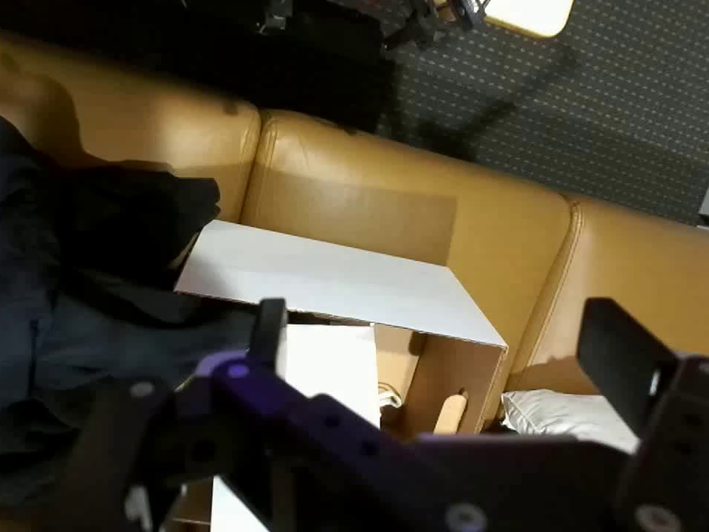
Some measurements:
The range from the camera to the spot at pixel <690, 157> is 168 centimetres.
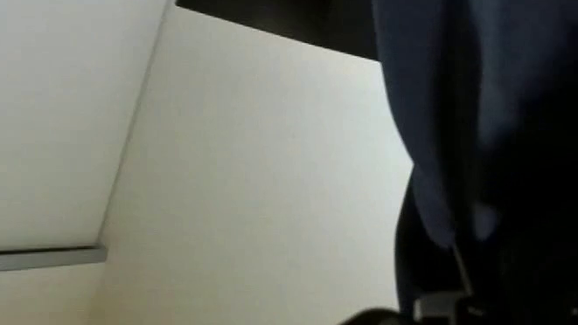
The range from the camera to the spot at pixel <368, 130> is 257 centimetres.
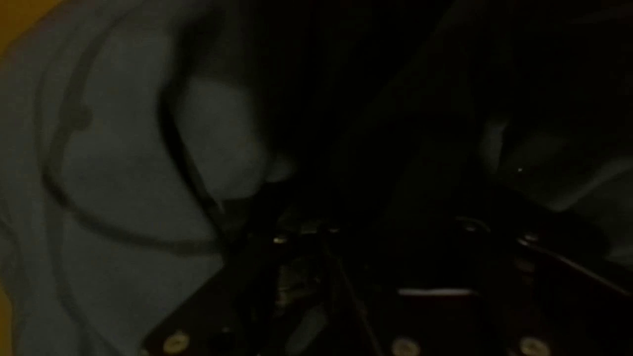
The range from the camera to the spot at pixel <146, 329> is 15 centimetres.
